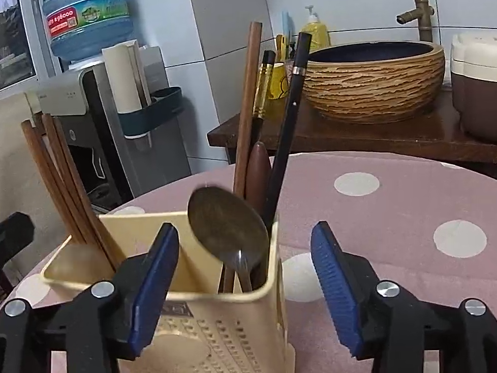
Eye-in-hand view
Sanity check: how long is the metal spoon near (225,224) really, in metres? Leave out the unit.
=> 0.047
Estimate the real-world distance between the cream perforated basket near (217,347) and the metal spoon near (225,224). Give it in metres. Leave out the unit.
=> 0.077
